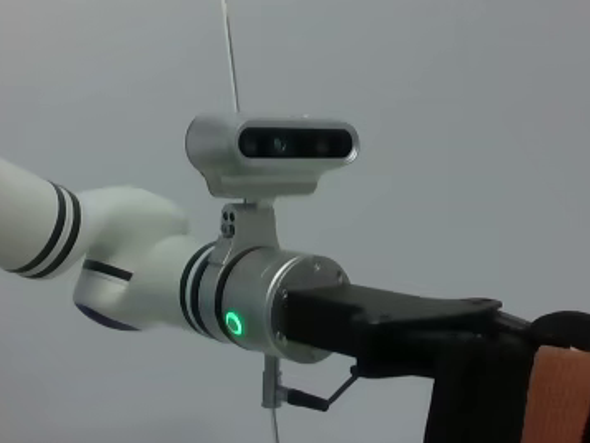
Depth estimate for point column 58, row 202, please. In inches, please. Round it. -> The camera is 23 in from point column 58, row 202.
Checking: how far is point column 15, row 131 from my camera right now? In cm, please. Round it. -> Point column 15, row 131 sits about 83 cm away.
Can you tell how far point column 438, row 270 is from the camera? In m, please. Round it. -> Around 0.90 m.
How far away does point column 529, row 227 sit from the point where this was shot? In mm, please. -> 909 mm from the camera.
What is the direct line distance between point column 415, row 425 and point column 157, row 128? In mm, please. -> My estimate is 350 mm.
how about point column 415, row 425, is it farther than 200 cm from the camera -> no
